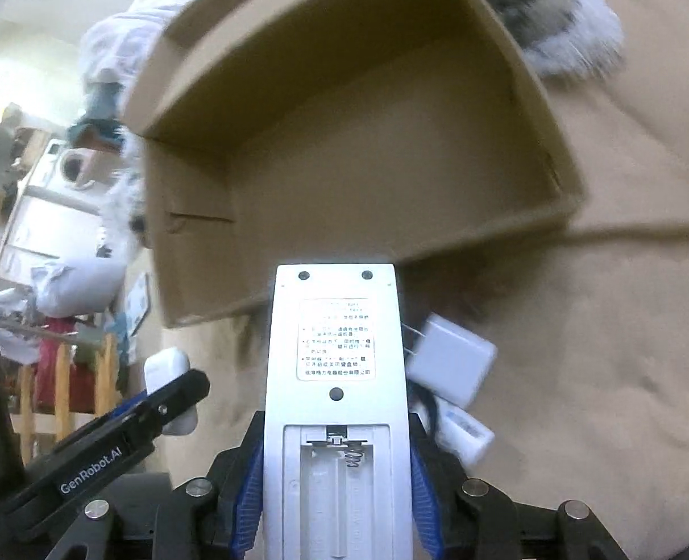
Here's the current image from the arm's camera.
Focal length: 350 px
point column 468, row 130/point column 152, row 308 closer to camera = point column 468, row 130
distance camera to point column 182, row 145 = 30 centimeters
point column 192, row 159 distance from lens = 31 centimeters
